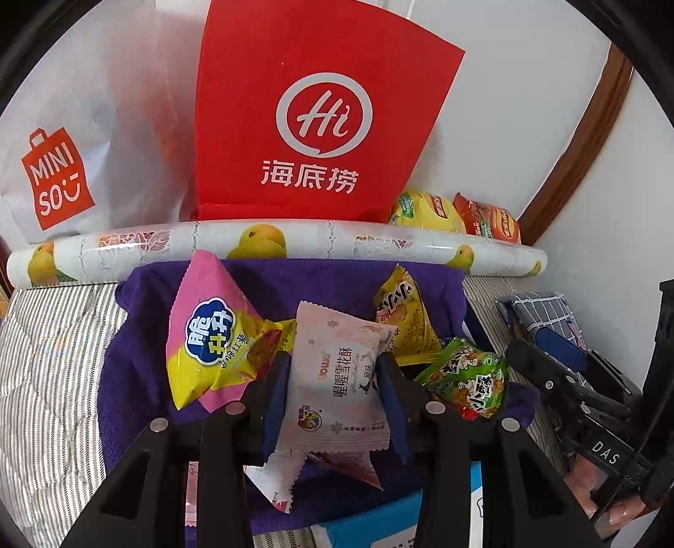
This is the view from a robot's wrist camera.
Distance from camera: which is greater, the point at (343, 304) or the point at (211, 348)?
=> the point at (343, 304)
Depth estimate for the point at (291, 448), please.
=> 3.8 inches
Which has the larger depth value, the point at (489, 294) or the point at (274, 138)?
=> the point at (489, 294)
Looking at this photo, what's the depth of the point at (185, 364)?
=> 4.9 inches
